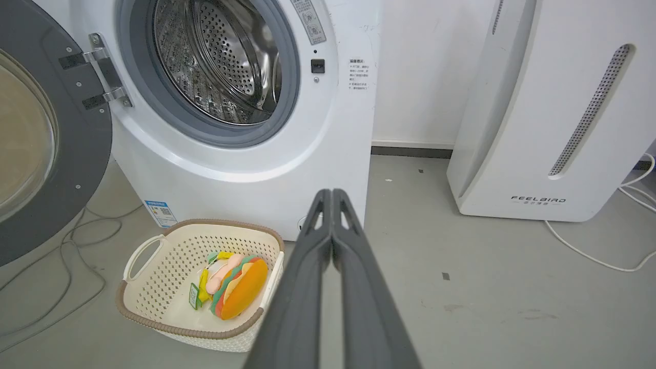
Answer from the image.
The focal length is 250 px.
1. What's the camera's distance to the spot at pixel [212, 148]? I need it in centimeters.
55.8cm from the camera.
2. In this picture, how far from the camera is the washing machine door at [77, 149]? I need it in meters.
About 0.446m.
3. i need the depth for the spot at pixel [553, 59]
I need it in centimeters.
That's 46.4cm.
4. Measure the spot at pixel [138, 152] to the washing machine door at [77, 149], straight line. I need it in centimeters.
Roughly 13.3cm in a straight line.
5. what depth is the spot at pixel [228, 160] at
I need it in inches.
Its depth is about 22.4in.
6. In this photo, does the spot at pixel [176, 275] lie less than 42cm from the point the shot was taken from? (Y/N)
N
